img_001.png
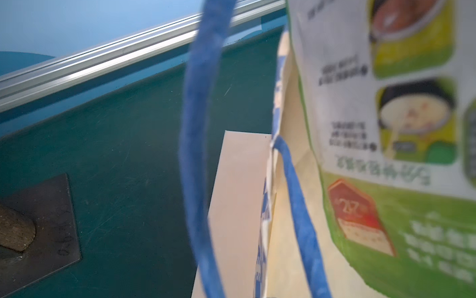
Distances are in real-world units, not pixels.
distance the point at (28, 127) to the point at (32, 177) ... 10.1 centimeters
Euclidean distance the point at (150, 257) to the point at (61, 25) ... 35.9 centimeters
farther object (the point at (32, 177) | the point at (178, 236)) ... the point at (32, 177)
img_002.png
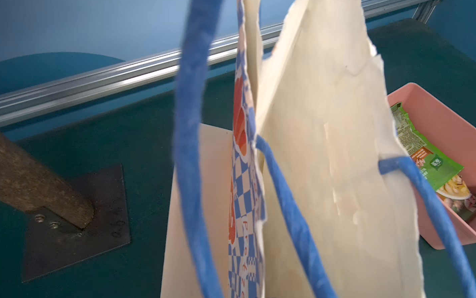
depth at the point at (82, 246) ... 33.9 centimeters
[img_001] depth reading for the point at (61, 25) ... 40.1 centimeters
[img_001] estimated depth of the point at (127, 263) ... 29.8 centimeters
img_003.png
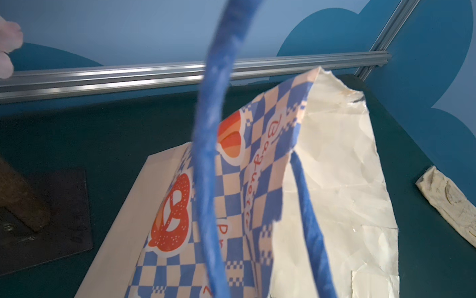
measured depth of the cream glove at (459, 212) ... 49.7 centimeters
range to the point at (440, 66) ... 58.2 centimeters
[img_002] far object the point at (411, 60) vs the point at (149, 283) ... the point at (411, 60)
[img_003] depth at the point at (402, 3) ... 61.7 centimeters
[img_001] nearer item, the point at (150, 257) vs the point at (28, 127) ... the point at (150, 257)
